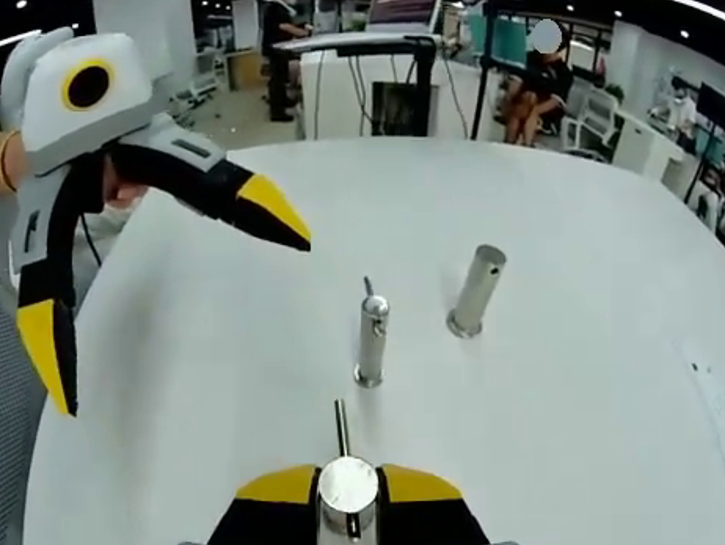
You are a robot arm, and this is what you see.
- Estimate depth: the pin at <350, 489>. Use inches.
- I'd say 3.8 in.
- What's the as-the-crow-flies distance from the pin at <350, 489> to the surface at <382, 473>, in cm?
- It's about 1.2 cm.
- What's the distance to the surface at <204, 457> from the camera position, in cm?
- Somewhere near 15.0 cm.
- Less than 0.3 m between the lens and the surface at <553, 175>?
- no
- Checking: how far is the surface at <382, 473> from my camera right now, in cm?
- Roughly 10.0 cm.
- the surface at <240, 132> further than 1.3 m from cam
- yes
